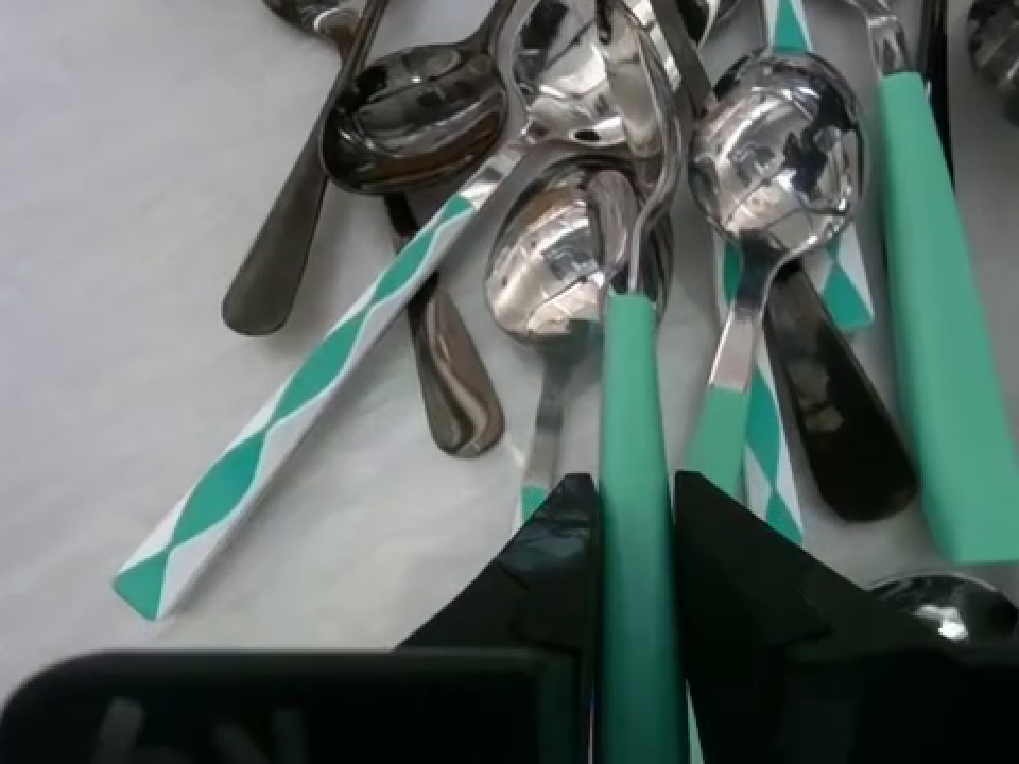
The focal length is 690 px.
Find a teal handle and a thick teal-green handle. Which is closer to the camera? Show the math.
Teal handle: at (979, 501), depth ≈ 13.1 cm
Thick teal-green handle: at (640, 731), depth ≈ 7.7 cm
Comparison: 7.7 < 13.1
Closer to the camera: thick teal-green handle
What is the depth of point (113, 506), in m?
0.165
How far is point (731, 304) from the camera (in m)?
0.153
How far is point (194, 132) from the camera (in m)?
0.182
